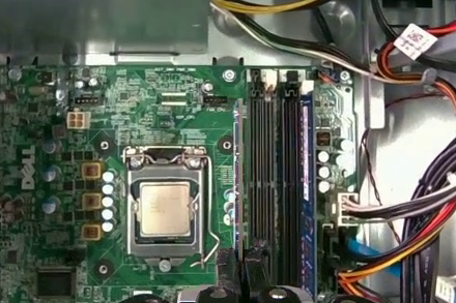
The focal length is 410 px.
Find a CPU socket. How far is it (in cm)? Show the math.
Pixel: (169, 179)
Edges: (167, 147), (167, 259)
Apparent size = 259 - 147 = 112 px
Real size ≈ 6.7 cm
Depth = focal length × real size / apparent size = 410 × 6.7 / 112 = 24.5 cm
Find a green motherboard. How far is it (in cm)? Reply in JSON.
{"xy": [111, 172], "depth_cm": 24.5}
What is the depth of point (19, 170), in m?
0.249
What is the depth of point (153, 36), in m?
0.216
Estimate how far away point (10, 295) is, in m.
0.245
